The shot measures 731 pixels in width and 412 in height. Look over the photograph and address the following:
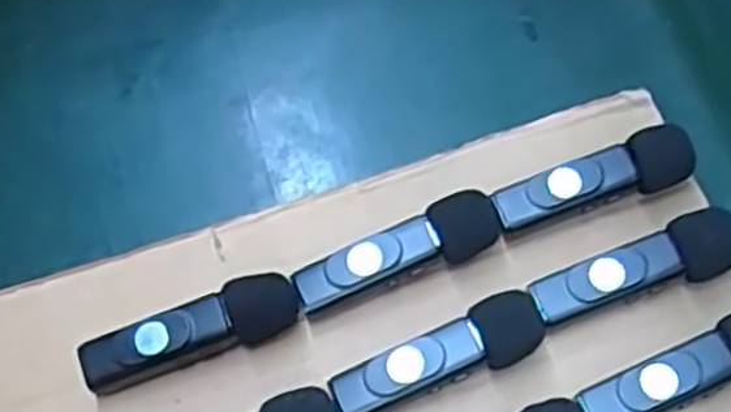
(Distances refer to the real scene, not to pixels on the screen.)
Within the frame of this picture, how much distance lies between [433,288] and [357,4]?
4.56 inches

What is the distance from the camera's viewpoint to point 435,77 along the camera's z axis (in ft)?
1.055

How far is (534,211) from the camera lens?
0.278 meters

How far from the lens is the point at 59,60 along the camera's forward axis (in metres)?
0.343

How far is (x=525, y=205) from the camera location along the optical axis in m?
0.279

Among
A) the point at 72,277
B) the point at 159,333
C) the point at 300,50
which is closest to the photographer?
the point at 159,333

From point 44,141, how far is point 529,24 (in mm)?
175

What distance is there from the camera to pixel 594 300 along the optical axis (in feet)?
0.864

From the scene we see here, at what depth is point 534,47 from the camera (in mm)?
321

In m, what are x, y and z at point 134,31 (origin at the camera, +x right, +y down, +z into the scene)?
(-0.083, -0.063, 0.341)

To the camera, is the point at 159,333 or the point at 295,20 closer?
the point at 159,333

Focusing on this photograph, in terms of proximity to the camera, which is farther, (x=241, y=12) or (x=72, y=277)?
(x=241, y=12)

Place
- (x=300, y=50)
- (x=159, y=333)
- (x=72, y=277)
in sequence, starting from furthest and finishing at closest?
(x=300, y=50) > (x=72, y=277) > (x=159, y=333)

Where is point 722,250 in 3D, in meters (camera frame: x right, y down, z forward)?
(0.104, 0.013, 0.265)

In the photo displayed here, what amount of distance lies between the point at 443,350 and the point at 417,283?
0.032 meters

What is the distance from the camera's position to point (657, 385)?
248mm

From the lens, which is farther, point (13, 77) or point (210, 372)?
point (13, 77)

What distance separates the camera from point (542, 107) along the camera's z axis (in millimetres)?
309

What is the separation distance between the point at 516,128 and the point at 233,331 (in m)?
0.115

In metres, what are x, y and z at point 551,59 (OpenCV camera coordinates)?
(0.065, -0.051, 0.319)

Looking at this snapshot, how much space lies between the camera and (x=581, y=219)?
0.289 m

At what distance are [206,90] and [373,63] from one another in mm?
59

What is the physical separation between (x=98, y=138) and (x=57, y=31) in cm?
5.2
